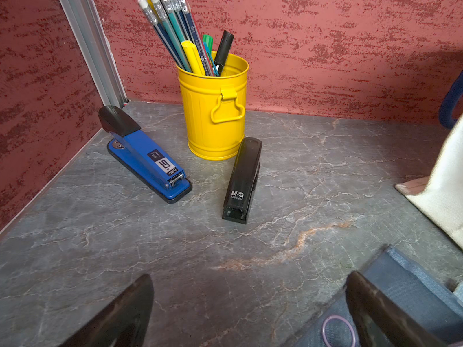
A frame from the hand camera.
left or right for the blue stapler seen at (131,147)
Left.
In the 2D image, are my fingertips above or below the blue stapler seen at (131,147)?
Below.
